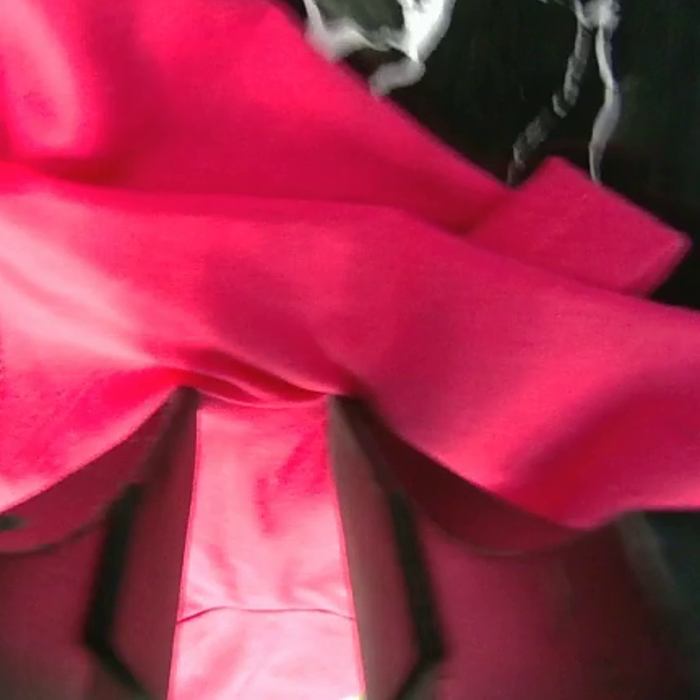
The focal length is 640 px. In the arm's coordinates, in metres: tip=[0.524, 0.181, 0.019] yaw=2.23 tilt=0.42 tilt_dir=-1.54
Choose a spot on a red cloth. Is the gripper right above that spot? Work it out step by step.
Red cloth: at (111, 195)
Going straight down, the gripper lands at: (260, 400)
Offset right in the image ≈ -0.026 m
Offset up in the image ≈ 0.052 m
Image right, in the arm's axes = (cos(yaw), sin(yaw)) = (cos(2.23), sin(2.23)) = (-0.612, 0.790)
Image up, in the arm's axes = (-sin(yaw), cos(yaw)) = (-0.790, -0.612)
Move = offset right * image right + offset up * image up = -0.026 * (-0.612, 0.790) + 0.052 * (-0.790, -0.612) = (-0.025, -0.052) m
Target = tip + move = (0.524, 0.181) + (-0.025, -0.052) = (0.499, 0.129) m
Length of the move = sqrt((-0.025)^2 + (-0.052)^2) = 0.058 m
Lined up (within 0.02 m)? 0.058 >= 0.02, so no
